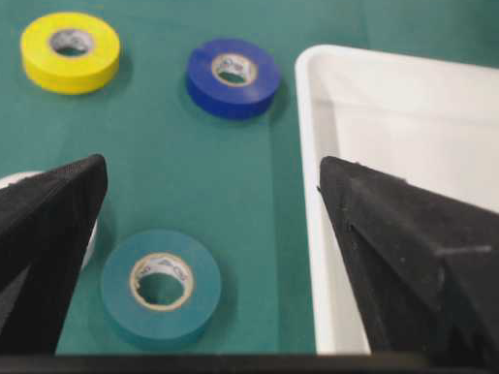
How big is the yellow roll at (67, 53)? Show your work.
Actual size ≈ 7.2 cm
Edges: (21, 53), (119, 53)
Size in pixels = 119 − 21 = 98 px
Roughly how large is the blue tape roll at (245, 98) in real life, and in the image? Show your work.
Actual size ≈ 7.3 cm
Edges: (187, 78), (280, 78)
Size in pixels = 280 − 187 = 93 px
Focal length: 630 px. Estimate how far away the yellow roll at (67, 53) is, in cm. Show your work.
Distance from the camera = focal length × actual size / size in pixels = 630 × 7.2 / 98 = 46.3 cm
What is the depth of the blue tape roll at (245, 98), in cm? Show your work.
Distance from the camera = focal length × actual size / size in pixels = 630 × 7.3 / 93 = 49.5 cm
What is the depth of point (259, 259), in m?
0.41
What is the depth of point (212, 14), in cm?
55.8
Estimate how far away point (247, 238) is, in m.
0.42
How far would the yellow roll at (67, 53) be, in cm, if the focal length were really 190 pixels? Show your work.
Distance from the camera = focal length × actual size / size in pixels = 190 × 7.2 / 98 = 14.0 cm
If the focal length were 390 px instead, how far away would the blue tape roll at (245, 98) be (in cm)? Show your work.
Distance from the camera = focal length × actual size / size in pixels = 390 × 7.3 / 93 = 30.6 cm
